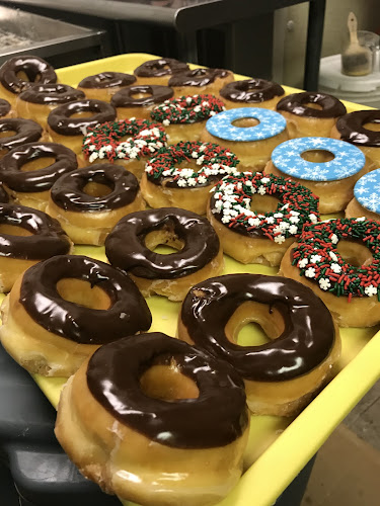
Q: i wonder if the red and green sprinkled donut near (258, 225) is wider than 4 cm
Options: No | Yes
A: Yes
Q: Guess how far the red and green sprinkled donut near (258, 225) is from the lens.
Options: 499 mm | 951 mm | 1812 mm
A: 499 mm
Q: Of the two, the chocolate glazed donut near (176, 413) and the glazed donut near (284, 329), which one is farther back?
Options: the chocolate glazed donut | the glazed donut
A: the glazed donut
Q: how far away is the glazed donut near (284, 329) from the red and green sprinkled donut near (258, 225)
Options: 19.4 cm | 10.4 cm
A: 10.4 cm
